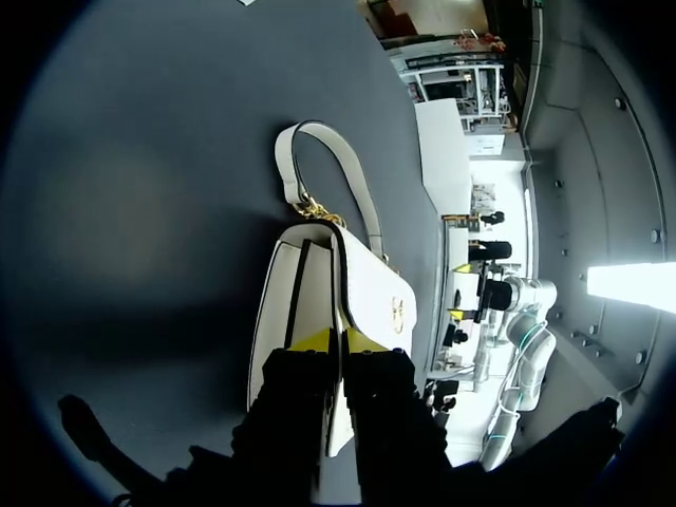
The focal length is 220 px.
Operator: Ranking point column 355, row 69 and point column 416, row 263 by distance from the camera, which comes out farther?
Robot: point column 416, row 263
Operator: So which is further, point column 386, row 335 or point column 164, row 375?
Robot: point column 386, row 335
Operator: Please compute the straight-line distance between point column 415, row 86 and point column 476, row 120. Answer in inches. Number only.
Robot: 57.7
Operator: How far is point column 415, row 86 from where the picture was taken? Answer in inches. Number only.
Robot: 104.1
